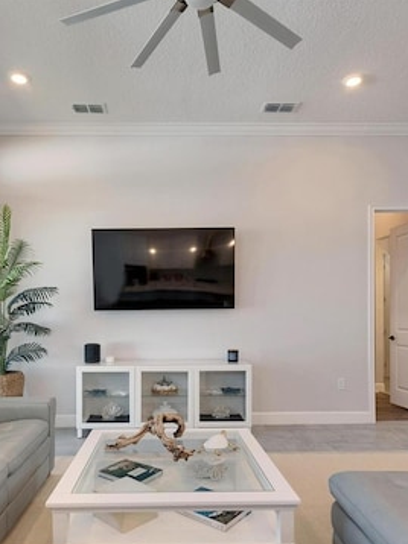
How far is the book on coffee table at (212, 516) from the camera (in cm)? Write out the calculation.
Endpoints: (195, 489), (248, 515)
Physical size ≈ 26.5 cm
Size in pixels = √((248 − 195)² + (515 − 489)²) = 59 px
Focal length ≈ 390 px
Distance from the camera = focal length × physical size / size in pixels = 390 × 26.5 / 59 = 175.2 cm
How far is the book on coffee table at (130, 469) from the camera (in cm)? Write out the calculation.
Endpoints: (100, 468), (161, 473)
Physical size ≈ 31.0 cm
Size in pixels = √((161 − 100)² + (473 − 468)²) = 61 px
Distance from the camera = focal length × physical size / size in pixels = 390 × 31.0 / 61 = 198.2 cm
